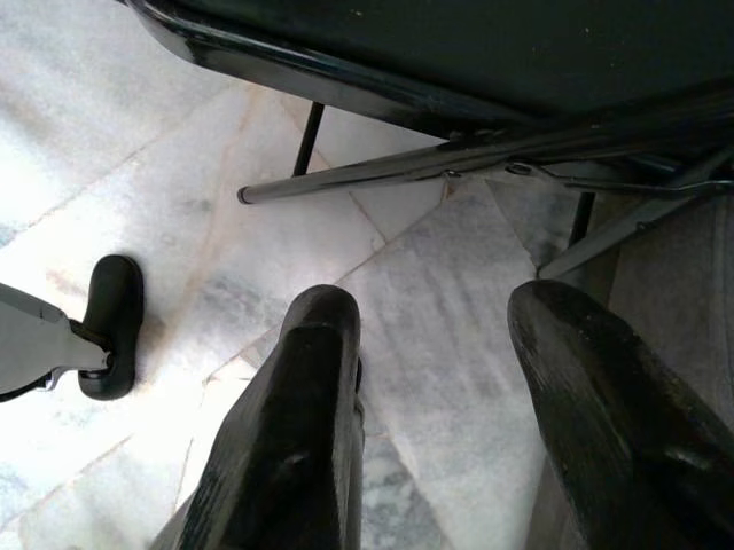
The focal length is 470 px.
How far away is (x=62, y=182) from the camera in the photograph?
63.0 cm

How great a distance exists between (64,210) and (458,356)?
1.894ft

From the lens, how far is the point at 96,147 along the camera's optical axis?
2.067 ft

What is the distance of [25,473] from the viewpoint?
0.620 meters

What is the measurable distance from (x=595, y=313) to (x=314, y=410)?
0.051 m

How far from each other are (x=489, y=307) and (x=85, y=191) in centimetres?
57.9

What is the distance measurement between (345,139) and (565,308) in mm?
591

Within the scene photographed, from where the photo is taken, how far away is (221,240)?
0.635 metres

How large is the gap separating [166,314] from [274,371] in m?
0.625

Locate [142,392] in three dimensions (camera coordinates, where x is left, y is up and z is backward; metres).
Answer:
(0.307, -0.167, -0.629)

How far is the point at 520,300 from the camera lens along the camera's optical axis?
101 millimetres

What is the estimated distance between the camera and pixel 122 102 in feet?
2.060

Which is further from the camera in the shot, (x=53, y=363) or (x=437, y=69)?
(x=53, y=363)

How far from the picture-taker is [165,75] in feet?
2.057

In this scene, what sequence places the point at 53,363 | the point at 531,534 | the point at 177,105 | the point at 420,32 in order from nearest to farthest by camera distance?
the point at 420,32
the point at 53,363
the point at 531,534
the point at 177,105

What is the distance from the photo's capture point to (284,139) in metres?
0.636

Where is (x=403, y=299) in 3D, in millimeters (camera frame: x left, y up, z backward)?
(-49, -42, -649)

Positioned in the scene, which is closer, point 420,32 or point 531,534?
point 420,32

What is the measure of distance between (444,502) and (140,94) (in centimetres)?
69.9

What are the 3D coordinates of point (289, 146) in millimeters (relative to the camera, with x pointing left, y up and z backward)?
(108, 170, -636)

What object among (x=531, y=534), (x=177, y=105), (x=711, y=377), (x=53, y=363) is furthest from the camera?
(x=177, y=105)

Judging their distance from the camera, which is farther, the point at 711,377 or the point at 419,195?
the point at 419,195

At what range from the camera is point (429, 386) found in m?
0.647
